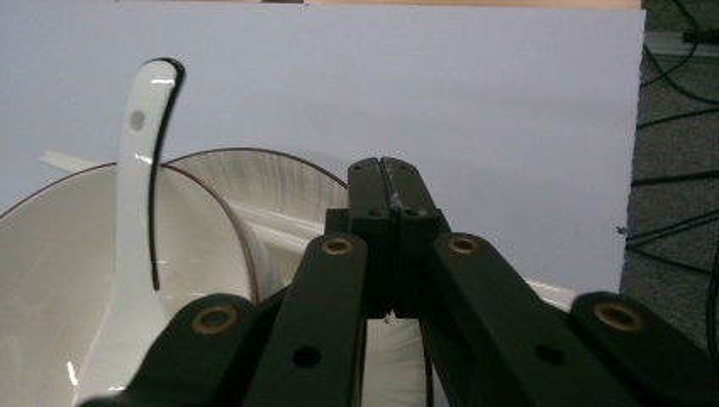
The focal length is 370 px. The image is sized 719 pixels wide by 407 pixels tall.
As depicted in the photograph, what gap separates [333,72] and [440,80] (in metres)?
0.06

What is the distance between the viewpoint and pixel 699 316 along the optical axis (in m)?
0.68

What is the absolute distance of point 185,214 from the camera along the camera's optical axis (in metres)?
0.11

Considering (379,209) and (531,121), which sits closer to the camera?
(379,209)

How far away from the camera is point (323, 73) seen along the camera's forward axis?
0.720 feet

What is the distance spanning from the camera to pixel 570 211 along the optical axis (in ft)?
0.48

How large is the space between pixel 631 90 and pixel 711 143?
95.3 centimetres

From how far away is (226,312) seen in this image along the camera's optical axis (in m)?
0.06

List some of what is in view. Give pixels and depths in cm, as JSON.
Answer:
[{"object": "chopsticks", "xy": [284, 223], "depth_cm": 16.5}]

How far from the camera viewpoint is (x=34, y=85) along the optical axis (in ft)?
0.97

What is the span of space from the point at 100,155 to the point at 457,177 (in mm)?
220

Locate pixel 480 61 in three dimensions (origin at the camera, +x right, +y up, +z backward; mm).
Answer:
(64, 74, -193)

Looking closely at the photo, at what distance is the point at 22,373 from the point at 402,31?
23.2 cm

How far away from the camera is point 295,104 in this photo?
0.21m

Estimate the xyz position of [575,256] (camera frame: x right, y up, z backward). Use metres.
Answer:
(0.082, -0.020, -0.139)

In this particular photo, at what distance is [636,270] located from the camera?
2.447 feet

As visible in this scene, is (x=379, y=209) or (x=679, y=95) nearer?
(x=379, y=209)

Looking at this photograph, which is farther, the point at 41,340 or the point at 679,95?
the point at 679,95
